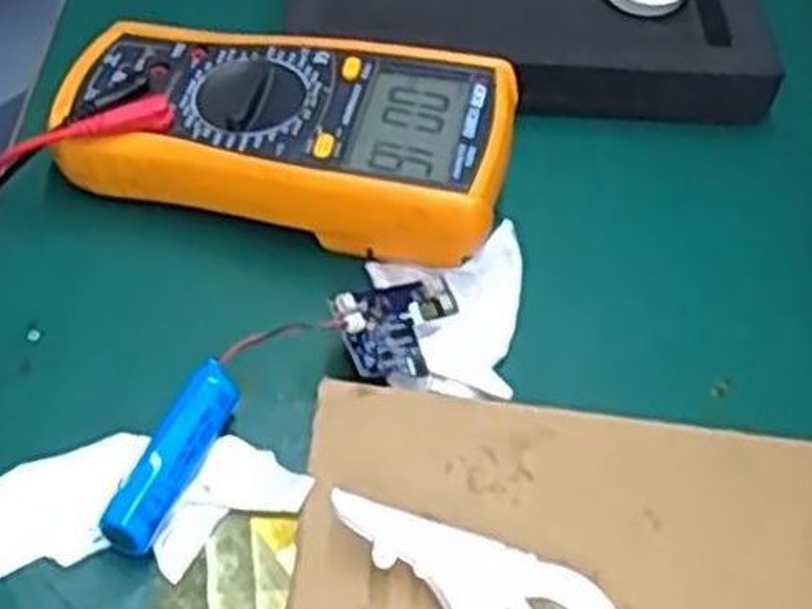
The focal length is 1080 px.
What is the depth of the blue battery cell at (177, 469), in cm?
36.4
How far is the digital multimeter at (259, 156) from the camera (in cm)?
45.2
